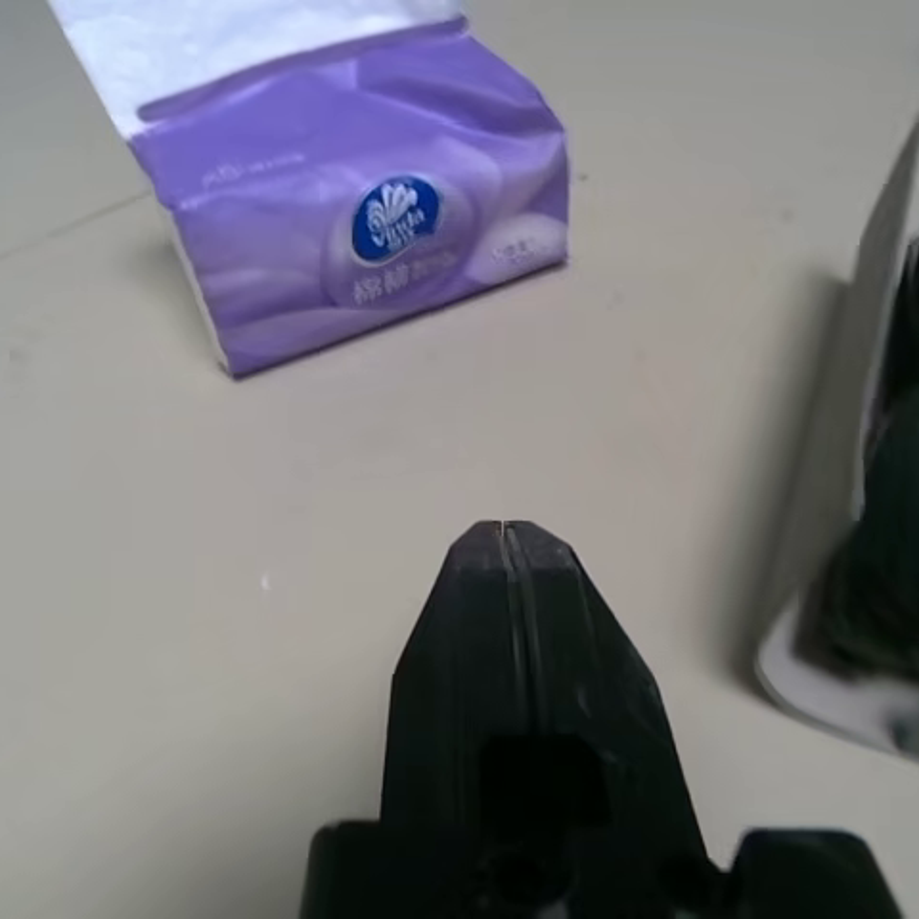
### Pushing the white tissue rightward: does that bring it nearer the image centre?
yes

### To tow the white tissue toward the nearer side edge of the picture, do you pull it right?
no

